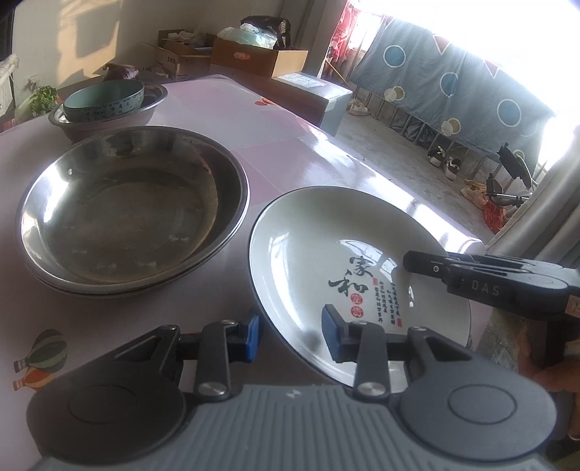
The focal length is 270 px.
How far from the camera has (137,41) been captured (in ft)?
3.94

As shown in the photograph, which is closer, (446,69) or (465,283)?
(465,283)

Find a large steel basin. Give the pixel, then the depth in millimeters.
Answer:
(127, 210), 200 millimeters

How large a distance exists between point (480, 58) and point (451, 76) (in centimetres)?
33.3

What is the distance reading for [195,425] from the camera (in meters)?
0.05

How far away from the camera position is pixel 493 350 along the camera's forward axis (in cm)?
83.0

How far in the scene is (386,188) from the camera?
1.148 ft

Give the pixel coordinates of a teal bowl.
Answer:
(103, 100)

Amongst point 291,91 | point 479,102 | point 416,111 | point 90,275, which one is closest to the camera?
point 90,275

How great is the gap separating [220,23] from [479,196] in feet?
7.12

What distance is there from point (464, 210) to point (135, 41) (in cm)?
254.2

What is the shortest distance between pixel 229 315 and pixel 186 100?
0.40 meters

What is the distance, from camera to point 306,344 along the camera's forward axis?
0.481 ft

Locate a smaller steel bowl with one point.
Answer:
[152,105]

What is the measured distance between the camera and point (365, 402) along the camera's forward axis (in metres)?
0.06

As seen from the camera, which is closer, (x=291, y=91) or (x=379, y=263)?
(x=379, y=263)

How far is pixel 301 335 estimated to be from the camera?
15.2cm

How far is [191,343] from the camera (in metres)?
0.09

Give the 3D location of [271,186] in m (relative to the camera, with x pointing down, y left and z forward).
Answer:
(-0.064, 0.022, 0.281)

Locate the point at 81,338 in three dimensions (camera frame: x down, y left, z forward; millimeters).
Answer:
(58, 133, 124)
